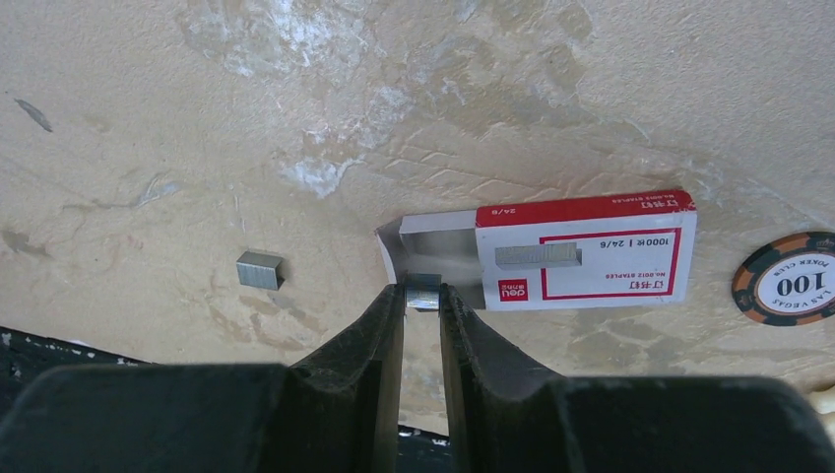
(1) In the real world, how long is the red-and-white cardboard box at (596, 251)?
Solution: 10.1 centimeters.
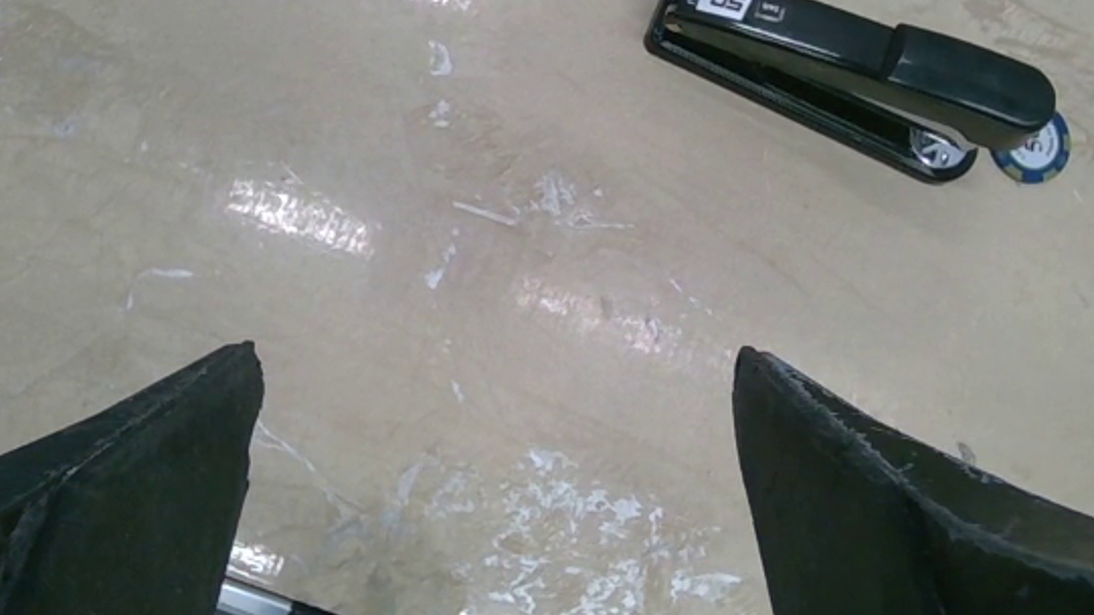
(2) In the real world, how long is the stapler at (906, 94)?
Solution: 14.4 centimeters.
